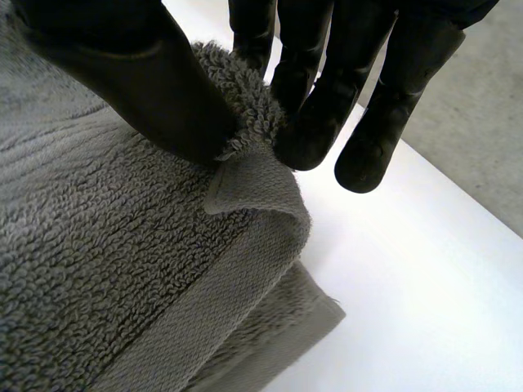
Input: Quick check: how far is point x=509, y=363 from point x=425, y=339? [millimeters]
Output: 86 millimeters
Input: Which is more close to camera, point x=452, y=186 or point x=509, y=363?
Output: point x=509, y=363
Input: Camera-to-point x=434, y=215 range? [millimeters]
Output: 411 millimeters
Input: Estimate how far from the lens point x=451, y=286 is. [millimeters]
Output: 300 millimeters
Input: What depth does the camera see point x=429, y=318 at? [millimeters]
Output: 253 millimeters
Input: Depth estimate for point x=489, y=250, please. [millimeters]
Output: 399 millimeters
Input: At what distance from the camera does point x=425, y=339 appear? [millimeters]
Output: 235 millimeters
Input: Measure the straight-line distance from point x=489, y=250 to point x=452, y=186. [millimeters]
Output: 141 millimeters
